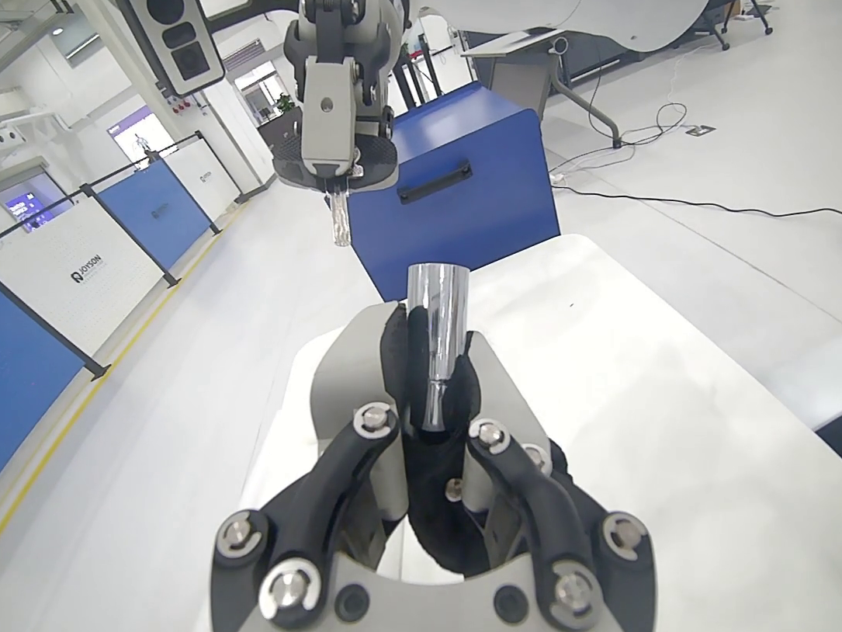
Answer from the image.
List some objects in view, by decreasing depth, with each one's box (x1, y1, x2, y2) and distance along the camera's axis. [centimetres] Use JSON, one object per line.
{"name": "white barrier panel", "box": [165, 140, 239, 221], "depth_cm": 486.8}
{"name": "blue barrier panel", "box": [99, 161, 209, 270], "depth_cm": 393.2}
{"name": "blue cabinet", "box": [348, 83, 560, 300], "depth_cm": 68.5}

